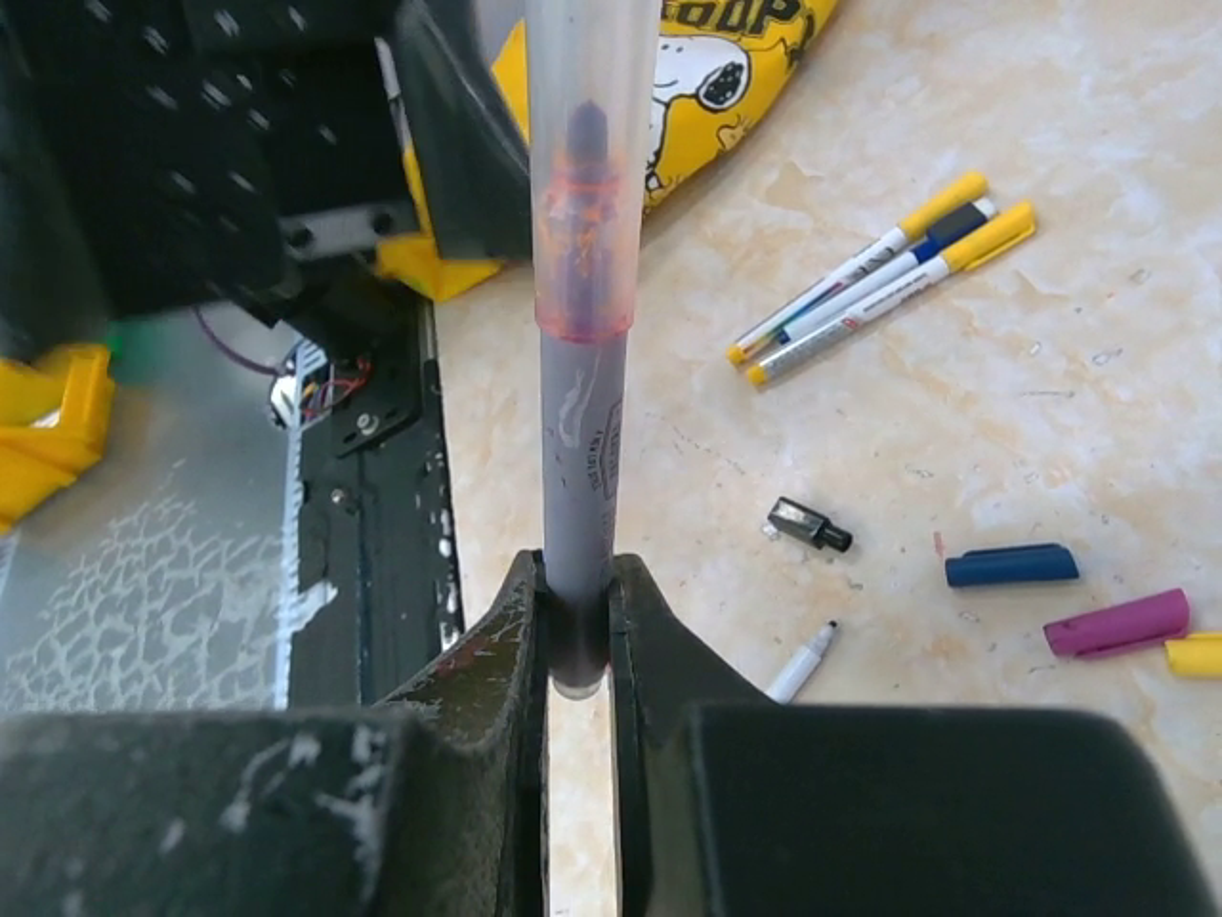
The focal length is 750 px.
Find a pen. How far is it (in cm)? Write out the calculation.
Position in the image: (1012, 228)
Edge pixels: (754, 383), (1033, 214)
Size in the image = sqrt((1033 - 754)^2 + (383 - 214)^2) = 326 px
Actual size: about 13.9 cm
Distance = focal length * actual size / size in the image = 750 * 13.9 / 326 = 32.0 cm
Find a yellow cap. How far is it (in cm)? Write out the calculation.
Position in the image: (974, 182)
Edge pixels: (903, 231), (983, 178)
Size in the image = sqrt((983 - 903)^2 + (231 - 178)^2) = 96 px
Actual size: about 4.1 cm
Distance = focal length * actual size / size in the image = 750 * 4.1 / 96 = 32.0 cm
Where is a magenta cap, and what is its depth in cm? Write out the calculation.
Position in the image: (1156, 619)
Edge pixels: (1113, 606), (1125, 650)
Size in the image = sqrt((1125 - 1113)^2 + (650 - 606)^2) = 46 px
Actual size: about 1.4 cm
Distance = focal length * actual size / size in the image = 750 * 1.4 / 46 = 22.8 cm
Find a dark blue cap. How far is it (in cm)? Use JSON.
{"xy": [1028, 562], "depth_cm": 25.9}
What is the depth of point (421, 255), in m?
0.498
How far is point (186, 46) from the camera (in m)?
0.156
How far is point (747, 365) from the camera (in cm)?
37.0
